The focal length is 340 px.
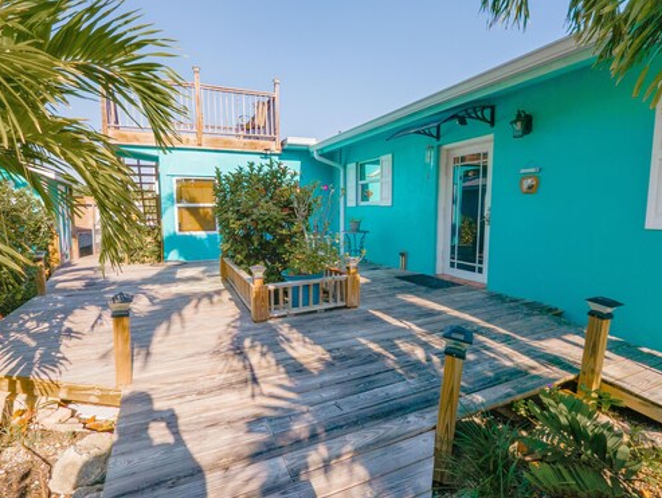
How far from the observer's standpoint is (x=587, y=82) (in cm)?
368

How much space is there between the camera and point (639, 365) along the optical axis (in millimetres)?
2989

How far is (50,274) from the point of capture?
6.31m

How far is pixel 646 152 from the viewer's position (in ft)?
10.8

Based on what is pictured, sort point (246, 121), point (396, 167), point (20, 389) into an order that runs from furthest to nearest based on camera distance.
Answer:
point (246, 121), point (396, 167), point (20, 389)

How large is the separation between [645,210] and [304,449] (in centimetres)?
368

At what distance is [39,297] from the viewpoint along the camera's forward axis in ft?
15.4

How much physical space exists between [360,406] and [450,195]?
4.35m

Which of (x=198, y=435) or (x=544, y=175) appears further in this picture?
(x=544, y=175)

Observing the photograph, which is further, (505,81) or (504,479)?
(505,81)

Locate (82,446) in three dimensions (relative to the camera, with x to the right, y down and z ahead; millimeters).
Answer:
(-1630, 1287, 2122)

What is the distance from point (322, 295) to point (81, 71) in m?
3.31

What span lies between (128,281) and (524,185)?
20.8 ft

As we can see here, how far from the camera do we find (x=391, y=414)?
7.34 feet

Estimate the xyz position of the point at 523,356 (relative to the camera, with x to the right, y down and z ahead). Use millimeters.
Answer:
(1617, 913, 3024)

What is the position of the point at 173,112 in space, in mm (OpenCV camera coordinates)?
(-1057, -914, 2166)

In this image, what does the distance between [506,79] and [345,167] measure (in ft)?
15.2

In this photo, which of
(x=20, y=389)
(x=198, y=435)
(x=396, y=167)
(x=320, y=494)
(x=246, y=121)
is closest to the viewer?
(x=320, y=494)

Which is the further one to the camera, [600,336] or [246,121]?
[246,121]

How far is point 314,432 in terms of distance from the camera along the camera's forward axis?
2.03 meters

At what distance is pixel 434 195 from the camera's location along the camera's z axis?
5774 millimetres

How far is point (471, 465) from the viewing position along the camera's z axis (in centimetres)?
196

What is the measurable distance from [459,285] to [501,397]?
310 cm
